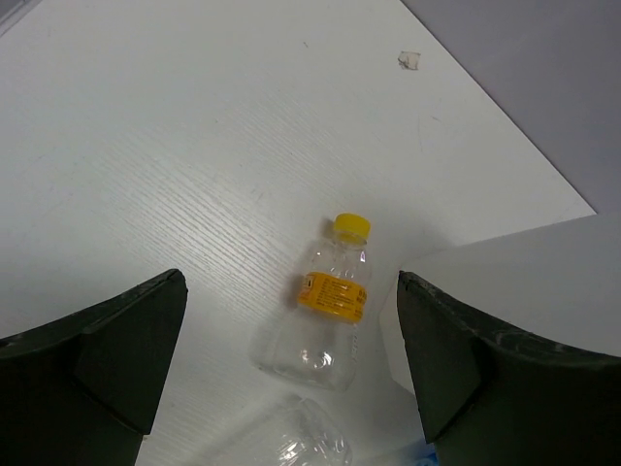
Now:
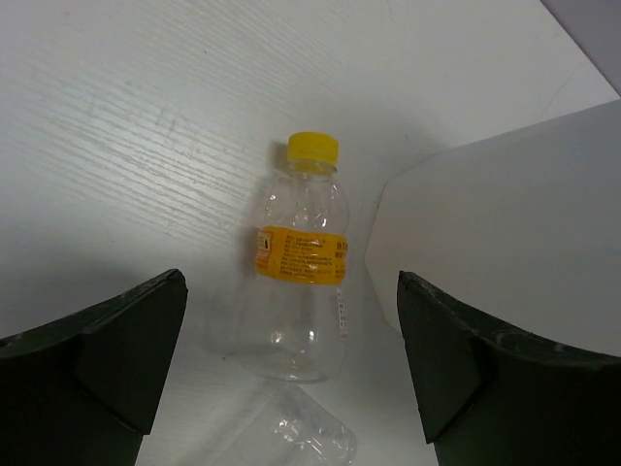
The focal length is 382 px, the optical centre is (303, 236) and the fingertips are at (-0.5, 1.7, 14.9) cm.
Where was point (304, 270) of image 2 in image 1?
[333, 304]
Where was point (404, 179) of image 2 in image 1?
[416, 260]
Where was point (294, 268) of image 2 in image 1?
[327, 301]
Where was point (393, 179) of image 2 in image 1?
[409, 261]
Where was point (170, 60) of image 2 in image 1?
[268, 155]
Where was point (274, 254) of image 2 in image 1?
[314, 290]
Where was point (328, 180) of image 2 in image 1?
[359, 249]
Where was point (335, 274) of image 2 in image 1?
[354, 312]
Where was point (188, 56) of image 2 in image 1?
[280, 155]
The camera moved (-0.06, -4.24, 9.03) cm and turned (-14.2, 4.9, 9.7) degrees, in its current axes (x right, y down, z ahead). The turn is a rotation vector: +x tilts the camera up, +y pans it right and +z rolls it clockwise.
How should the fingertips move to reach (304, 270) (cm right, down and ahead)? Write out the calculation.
In image 1: (333, 304)
Lens distortion: small
Without the rotation = (333, 304) rotated by (14.2, -4.9, -9.7) degrees = (303, 206)
Shift in y = 206 - 270 = -64 px
Pixels from centre = 206 - 236 = -30 px
Depth = (focal length · move down - pixels from centre · move ahead) / shift = (382 · (-4.24) - (-30) · 9.03) / (-64) = (-1619.68 - (-270.9)) / (-64) = -1348.78 / (-64) = 21.1 cm
Right of the camera = (x - centre x) · depth / focal length = (304 - 303) · 21.1 / 382 = 0.1 cm
Down from the camera = (y - centre y) · depth / focal length = (270 - 236) · 21.1 / 382 = 1.9 cm
From the fingertips = (right, down, depth) - fingertips = (0.1, 1.9, 21.1) - (-0.5, 1.7, 14.9) = (0.6, 0.2, 6.2) cm
Between the fingers? no
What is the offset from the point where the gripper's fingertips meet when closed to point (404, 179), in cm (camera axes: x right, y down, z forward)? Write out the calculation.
In image 1: (416, 260)
Lens distortion: small
Without the rotation = (416, 260) rotated by (14.2, -4.9, -9.7) degrees = (378, 149)
Shift in y = 149 - 179 = -30 px
Pixels from centre = 149 - 236 = -87 px
Depth = (focal length · move down - pixels from centre · move ahead) / shift = (382 · (-4.24) - (-87) · 9.03) / (-30) = (-1619.68 - (-785.61)) / (-30) = -834.07 / (-30) = 27.8 cm
Right of the camera = (x - centre x) · depth / focal length = (404 - 303) · 27.8 / 382 = 7.4 cm
Down from the camera = (y - centre y) · depth / focal length = (179 - 236) · 27.8 / 382 = -4.1 cm
From the fingertips = (right, down, depth) - fingertips = (7.4, -4.1, 27.8) - (-0.5, 1.7, 14.9) = (7.9, -5.8, 12.9) cm
Between the fingers? no
